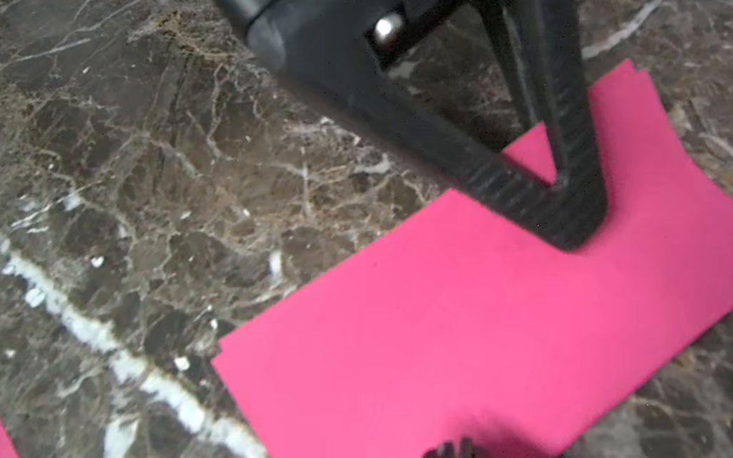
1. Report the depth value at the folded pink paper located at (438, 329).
11 centimetres
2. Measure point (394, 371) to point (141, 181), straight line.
13 centimetres
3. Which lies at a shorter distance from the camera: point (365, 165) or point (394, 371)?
Point (394, 371)
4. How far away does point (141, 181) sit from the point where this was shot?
19 centimetres
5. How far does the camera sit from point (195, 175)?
18 centimetres
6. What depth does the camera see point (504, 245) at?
12 centimetres
